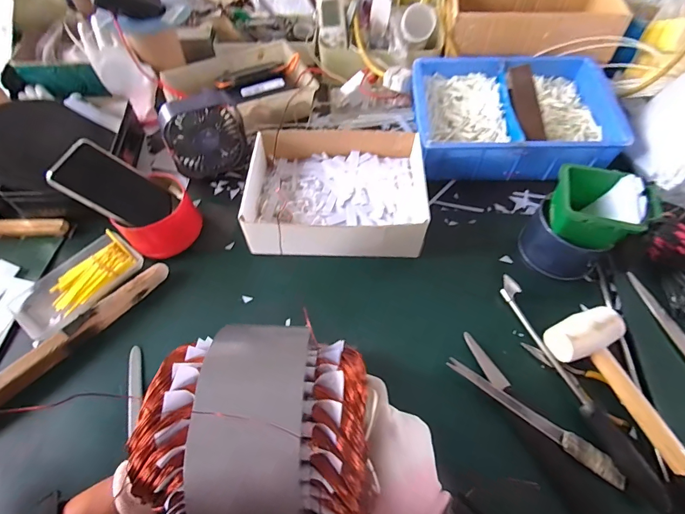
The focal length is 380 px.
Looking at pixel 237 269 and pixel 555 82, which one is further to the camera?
pixel 555 82

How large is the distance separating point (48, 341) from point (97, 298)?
71 mm

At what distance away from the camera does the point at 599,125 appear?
0.60m

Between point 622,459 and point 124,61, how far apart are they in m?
0.94

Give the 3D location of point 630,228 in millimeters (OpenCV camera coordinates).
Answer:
(314, -32, 425)

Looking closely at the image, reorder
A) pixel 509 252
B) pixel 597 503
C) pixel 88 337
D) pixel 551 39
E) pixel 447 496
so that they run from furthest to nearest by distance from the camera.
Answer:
pixel 551 39
pixel 509 252
pixel 88 337
pixel 597 503
pixel 447 496

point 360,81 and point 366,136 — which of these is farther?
point 360,81

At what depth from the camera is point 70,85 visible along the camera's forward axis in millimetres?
721

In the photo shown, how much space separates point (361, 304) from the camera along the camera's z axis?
1.608 feet

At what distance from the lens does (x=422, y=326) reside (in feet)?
1.58

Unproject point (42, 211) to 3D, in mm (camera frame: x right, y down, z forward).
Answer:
(-448, -68, 563)

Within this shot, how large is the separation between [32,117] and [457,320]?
680 millimetres

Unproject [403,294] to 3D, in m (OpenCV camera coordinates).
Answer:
(0.079, 0.049, 0.501)

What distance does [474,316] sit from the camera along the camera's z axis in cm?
48.5

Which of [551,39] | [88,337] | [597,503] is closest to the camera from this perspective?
[597,503]

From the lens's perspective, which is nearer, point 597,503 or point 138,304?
point 597,503

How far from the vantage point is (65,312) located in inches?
18.94

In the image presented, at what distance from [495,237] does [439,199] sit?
102mm

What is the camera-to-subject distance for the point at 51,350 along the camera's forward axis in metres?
0.44

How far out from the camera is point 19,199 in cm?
53.2

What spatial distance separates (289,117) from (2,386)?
1.808 ft

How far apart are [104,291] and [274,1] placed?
2.372ft

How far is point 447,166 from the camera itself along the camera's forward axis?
0.59 meters
